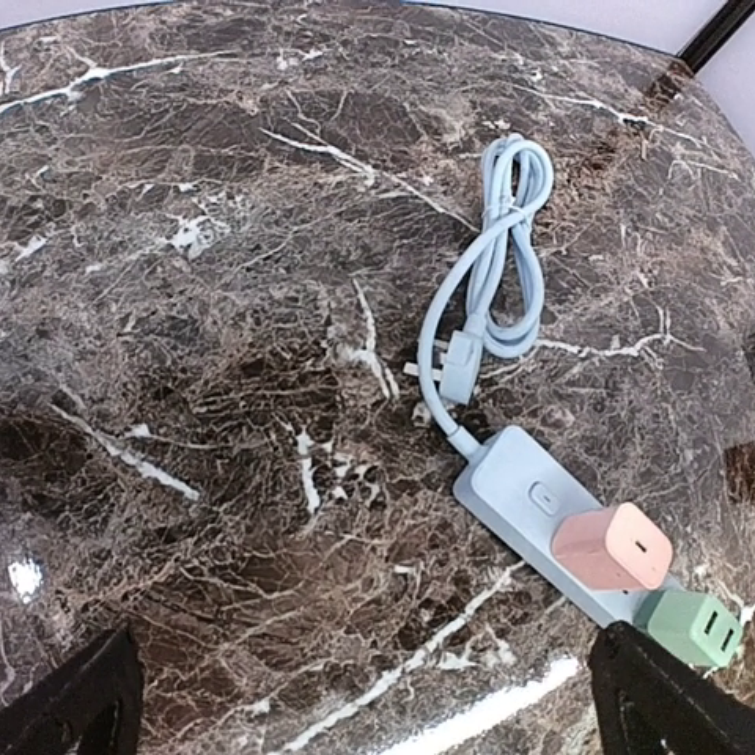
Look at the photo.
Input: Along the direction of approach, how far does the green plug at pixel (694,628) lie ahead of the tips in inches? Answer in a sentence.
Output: To be level with the green plug at pixel (694,628), the gripper must still advance 3.0 in.
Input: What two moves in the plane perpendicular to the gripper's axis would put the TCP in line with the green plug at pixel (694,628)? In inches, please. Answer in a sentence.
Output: It's 6.0 in right and 4.0 in down in the gripper's frame.
